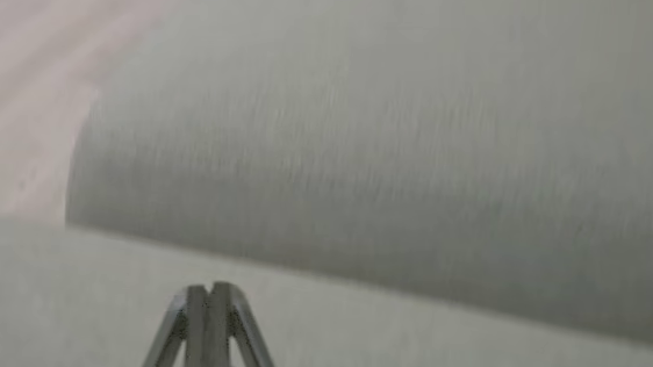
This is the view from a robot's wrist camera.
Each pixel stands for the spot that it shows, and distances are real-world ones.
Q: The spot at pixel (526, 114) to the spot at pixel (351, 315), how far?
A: 21 cm
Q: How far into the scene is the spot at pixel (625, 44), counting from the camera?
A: 45 cm
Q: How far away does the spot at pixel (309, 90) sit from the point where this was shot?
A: 40 cm
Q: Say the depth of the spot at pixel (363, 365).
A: 20 cm
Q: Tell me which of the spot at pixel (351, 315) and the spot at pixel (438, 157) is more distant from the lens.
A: the spot at pixel (438, 157)
